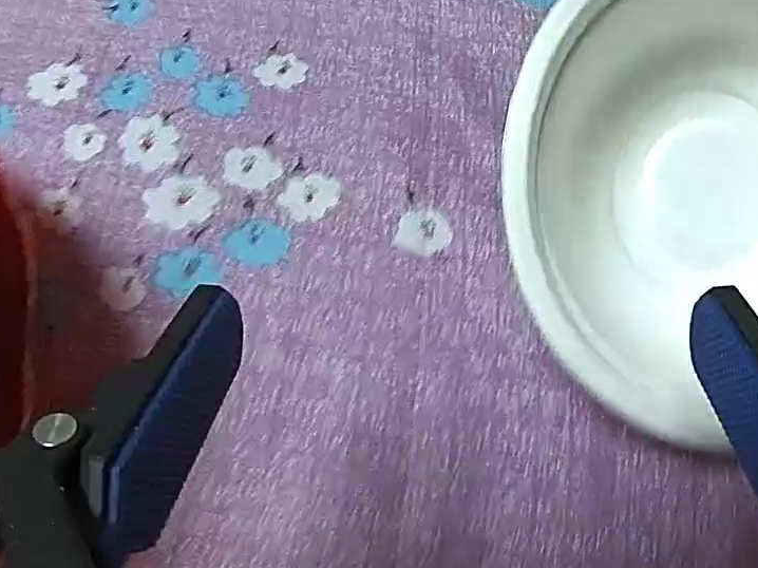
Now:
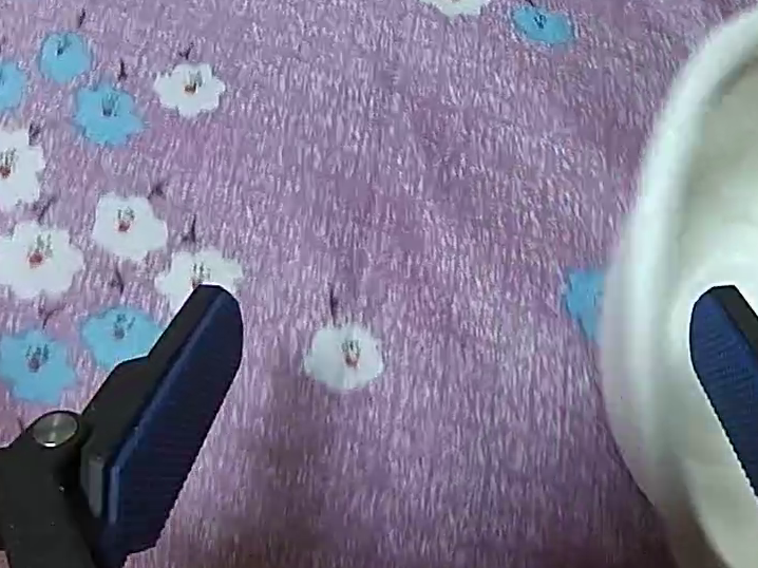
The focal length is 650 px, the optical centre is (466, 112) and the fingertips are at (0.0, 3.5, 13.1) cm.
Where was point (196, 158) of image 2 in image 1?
[296, 116]
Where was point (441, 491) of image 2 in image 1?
[507, 318]
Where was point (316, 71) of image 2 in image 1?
[373, 46]
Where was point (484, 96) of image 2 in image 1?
[499, 47]
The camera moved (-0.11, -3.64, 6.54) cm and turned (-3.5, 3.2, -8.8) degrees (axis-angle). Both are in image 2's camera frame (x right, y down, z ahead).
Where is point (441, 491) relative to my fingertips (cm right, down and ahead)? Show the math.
Match in image 1: (507, 318)
Lens distortion: too large to triangulate
Depth by eye ≈ 13.3 cm
Right of the camera ≈ -0.6 cm
Down from the camera ≈ 8.8 cm
From the fingertips = (right, down, depth) − fingertips = (-0.6, 8.8, 13.3) − (0.0, 3.5, 13.1) = (-0.6, 5.3, 0.2) cm
Between the fingers? no
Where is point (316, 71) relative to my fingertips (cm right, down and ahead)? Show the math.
Match in image 1: (373, 46)
Lens distortion: small
Without the rotation = (373, 46) rotated by (3.5, -3.2, 8.8) degrees = (349, -12)
Disparity in y = -12 − 71 = -83 px
Pixels from centre = -12 − 112 = -124 px
Depth = (focal length × move down − pixels from centre × move ahead) / disparity = (650 × (-3.64) − (-124) × 6.54) / (-83) = (-2366 − (-810.96)) / (-83) = -1555.04 / (-83) = 18.7 cm
Right of the camera = (x − centre x) × depth / focal length = (316 − 466) × 18.7 / 650 = -4.3 cm
Down from the camera = (y − centre y) × depth / focal length = (71 − 112) × 18.7 / 650 = -1.2 cm
From the fingertips = (right, down, depth) − fingertips = (-4.3, -1.2, 18.7) − (0.0, 3.5, 13.1) = (-4.3, -4.7, 5.6) cm
Between the fingers? no
